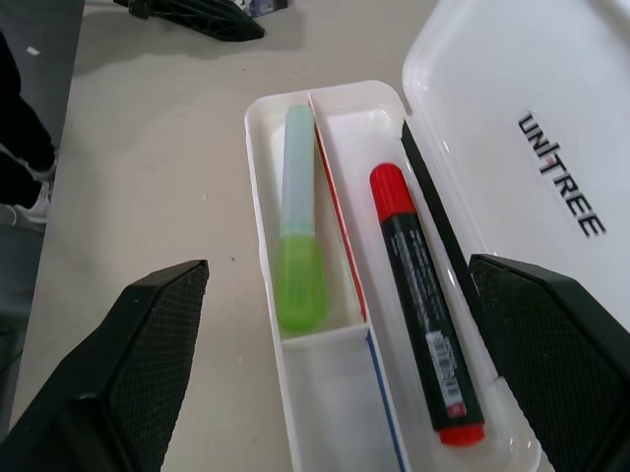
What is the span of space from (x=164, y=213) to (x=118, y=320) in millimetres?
158

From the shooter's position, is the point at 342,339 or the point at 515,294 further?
the point at 342,339

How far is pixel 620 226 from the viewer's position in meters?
0.125

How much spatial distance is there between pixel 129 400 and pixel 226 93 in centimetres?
23.1

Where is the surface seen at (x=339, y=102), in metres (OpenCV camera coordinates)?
(0.017, -0.077, 0.227)

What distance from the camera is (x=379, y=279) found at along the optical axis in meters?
0.189

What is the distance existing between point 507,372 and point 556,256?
0.252ft

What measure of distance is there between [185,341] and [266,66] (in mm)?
230

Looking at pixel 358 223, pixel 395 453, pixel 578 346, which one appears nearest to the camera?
pixel 578 346

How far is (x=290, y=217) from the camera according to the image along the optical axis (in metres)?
0.178

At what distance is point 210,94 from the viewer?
256mm

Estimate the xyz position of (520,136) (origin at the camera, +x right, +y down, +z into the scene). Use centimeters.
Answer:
(8.6, -4.0, 15.8)

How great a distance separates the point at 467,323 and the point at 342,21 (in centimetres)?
23.2

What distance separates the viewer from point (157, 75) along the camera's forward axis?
0.873ft

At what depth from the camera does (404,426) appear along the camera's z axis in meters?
0.158

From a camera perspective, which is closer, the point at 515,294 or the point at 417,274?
the point at 515,294

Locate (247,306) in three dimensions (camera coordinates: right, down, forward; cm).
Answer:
(-3.0, 3.5, 18.8)

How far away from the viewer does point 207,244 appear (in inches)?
8.08

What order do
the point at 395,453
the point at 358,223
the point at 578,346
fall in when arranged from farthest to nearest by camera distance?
the point at 358,223 > the point at 395,453 > the point at 578,346

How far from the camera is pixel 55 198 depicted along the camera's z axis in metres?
0.218

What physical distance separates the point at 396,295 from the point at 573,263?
73 millimetres

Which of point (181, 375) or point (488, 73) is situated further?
point (488, 73)

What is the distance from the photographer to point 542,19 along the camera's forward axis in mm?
153
